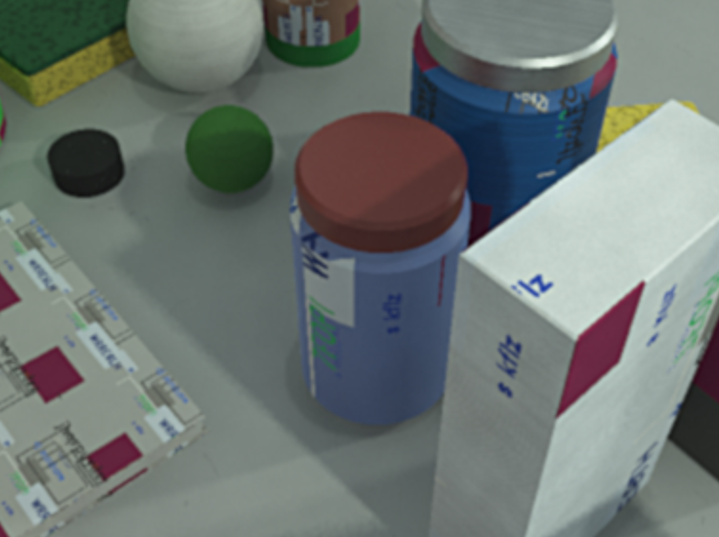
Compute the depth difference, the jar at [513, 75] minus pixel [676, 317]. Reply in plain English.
Close to 7.4 centimeters.
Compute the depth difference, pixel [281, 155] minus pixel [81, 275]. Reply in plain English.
Close to 7.0 centimeters.
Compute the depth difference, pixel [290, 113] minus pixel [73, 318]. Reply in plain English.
Close to 10.8 centimeters.
